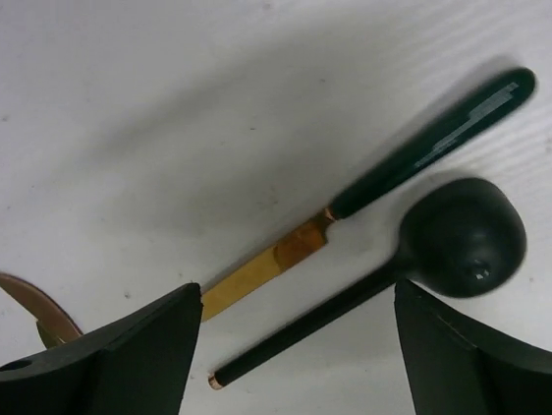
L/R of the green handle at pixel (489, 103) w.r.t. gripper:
Right.
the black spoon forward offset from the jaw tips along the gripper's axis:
7 mm.
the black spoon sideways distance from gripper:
Right 60 mm.
